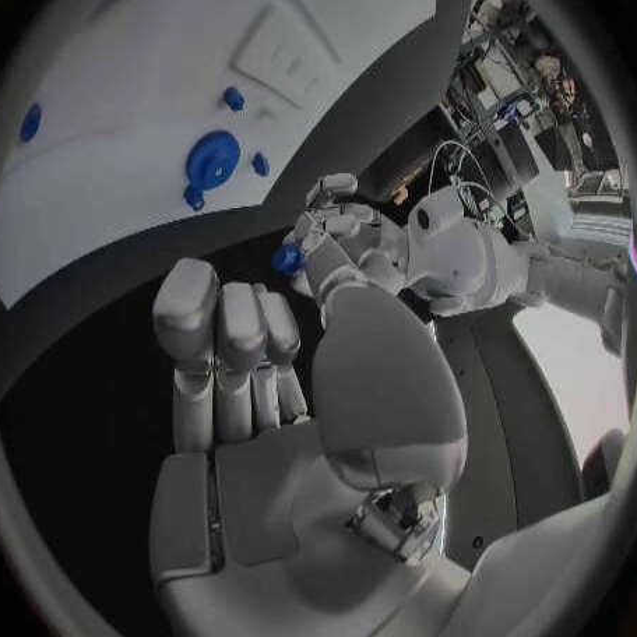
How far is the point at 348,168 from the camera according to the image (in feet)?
1.518

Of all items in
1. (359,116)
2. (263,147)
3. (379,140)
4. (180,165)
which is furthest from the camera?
(379,140)

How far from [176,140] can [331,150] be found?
1.003 feet

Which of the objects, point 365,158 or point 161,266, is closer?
point 161,266

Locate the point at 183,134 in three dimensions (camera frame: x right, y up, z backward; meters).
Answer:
(-0.114, 0.126, -0.105)

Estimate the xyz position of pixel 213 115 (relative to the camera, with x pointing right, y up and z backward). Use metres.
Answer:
(-0.091, 0.143, -0.111)

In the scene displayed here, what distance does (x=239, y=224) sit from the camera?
326 millimetres

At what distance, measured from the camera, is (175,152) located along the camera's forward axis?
0.113 meters

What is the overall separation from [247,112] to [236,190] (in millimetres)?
109

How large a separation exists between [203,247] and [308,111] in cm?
24.8

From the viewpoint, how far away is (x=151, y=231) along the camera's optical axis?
0.160 meters

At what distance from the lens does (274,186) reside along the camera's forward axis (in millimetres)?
302

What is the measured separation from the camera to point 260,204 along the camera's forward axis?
32.2 cm

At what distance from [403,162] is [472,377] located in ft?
6.825

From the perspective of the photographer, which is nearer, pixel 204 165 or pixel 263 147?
pixel 204 165

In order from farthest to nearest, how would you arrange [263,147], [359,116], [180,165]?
[359,116] → [263,147] → [180,165]

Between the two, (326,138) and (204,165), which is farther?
(326,138)

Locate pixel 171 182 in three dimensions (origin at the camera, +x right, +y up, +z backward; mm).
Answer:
(-146, 109, -133)

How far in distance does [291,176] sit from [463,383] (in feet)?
8.363

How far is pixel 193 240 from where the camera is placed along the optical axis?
0.821 feet

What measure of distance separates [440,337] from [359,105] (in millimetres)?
2934

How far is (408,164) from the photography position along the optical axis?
1027 millimetres

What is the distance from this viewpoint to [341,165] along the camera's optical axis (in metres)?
0.420
